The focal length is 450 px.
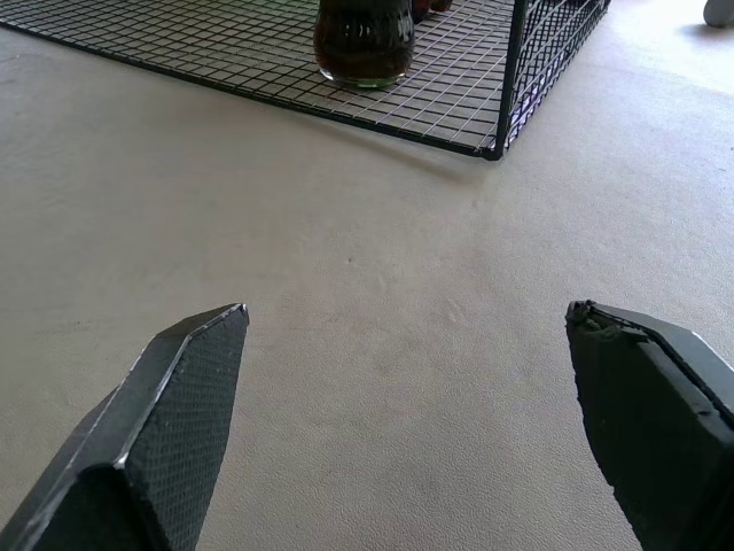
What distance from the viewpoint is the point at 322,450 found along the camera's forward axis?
0.116 metres

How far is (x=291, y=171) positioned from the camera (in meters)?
0.211

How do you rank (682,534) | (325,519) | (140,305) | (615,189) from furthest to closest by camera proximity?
(615,189) > (140,305) > (325,519) > (682,534)

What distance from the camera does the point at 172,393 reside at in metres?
0.065

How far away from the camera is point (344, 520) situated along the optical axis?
104mm

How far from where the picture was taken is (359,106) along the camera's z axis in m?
0.256

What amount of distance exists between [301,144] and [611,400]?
182 mm

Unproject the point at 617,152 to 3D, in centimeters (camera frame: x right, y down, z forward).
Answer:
(12.3, -5.9, 21.6)

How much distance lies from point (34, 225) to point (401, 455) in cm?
16.7

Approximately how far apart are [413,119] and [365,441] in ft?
0.591

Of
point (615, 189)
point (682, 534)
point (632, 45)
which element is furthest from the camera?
point (632, 45)

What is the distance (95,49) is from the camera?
1.005ft

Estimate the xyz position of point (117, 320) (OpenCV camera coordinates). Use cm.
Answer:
(-7.8, 1.5, 14.4)

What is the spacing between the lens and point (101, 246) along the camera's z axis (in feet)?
0.555

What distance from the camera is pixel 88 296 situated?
15.1 centimetres

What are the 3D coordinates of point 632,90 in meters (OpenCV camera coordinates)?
(0.161, -0.110, 0.267)

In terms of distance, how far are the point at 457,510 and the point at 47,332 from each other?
13.1 centimetres

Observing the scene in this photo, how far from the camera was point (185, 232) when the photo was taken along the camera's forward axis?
175 millimetres

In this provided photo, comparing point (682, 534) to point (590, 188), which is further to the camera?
point (590, 188)

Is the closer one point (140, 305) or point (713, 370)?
point (713, 370)

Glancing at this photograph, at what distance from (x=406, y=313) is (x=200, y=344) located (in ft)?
0.269

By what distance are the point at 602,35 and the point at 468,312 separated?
1.009ft
